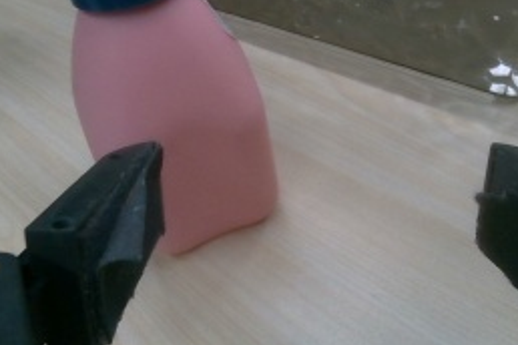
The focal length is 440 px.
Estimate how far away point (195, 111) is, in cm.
15.3
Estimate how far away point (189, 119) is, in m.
0.153
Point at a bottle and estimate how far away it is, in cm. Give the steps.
Pixel: (163, 81)
Edges: (76, 97), (230, 35)
Size in the image = √((230 − 76)² + (97 − 35)²) = 166 px
Actual size ≈ 5.8 cm
Depth = focal length × actual size ÷ size in the image = 440 × 5.8 ÷ 166 = 15.4 cm
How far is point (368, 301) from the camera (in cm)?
17.4
